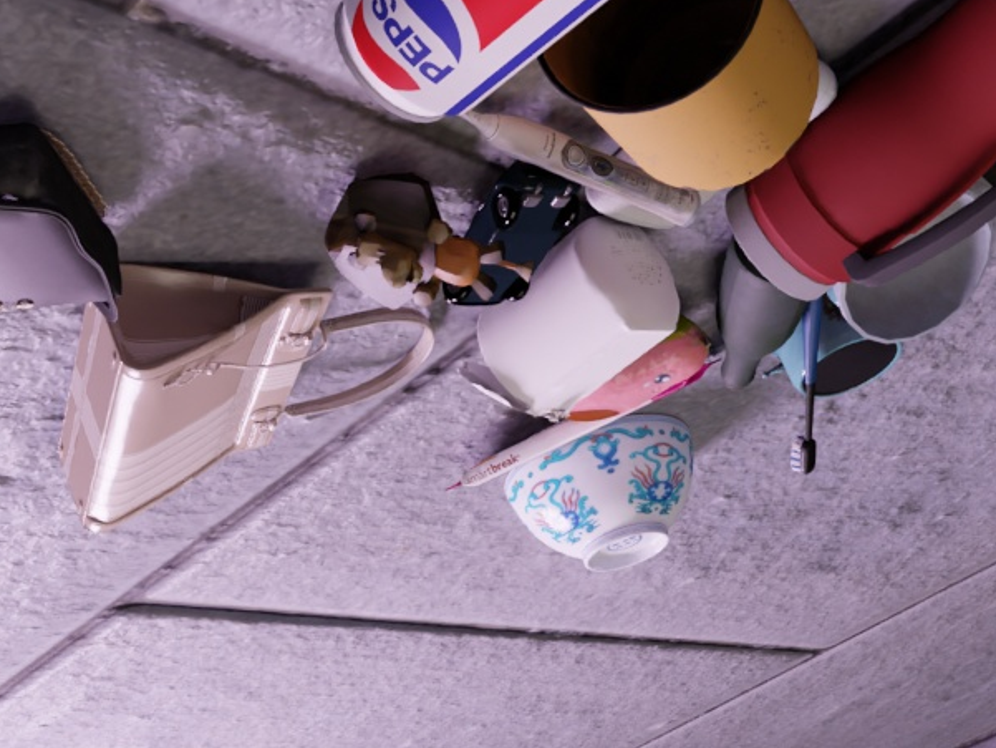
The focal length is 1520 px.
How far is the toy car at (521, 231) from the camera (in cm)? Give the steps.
Opposite edges: (560, 177), (452, 303)
True size: about 8.6 cm
Apparent size = sqrt((560 - 452)^2 + (303 - 177)^2) = 166 px
Distance = focal length * true size / apparent size = 1520 * 8.6 / 166 = 78.7 cm
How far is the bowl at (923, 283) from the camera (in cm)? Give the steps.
Opposite edges: (831, 301), (992, 235)
True size: about 10.5 cm
Apparent size = sqrt((992 - 831)^2 + (301 - 235)^2) = 174 px
Distance = focal length * true size / apparent size = 1520 * 10.5 / 174 = 91.7 cm
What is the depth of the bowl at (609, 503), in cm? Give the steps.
Opposite edges: (503, 490), (687, 490)
True size: about 13.5 cm
Apparent size = 687 - 503 = 184 px
Distance = focal length * true size / apparent size = 1520 * 13.5 / 184 = 111.5 cm
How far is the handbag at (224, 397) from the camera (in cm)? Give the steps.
Opposite edges: (70, 494), (428, 321)
True size: about 22.0 cm
Apparent size = sqrt((428 - 70)^2 + (494 - 321)^2) = 398 px
Distance = focal length * true size / apparent size = 1520 * 22.0 / 398 = 84.0 cm
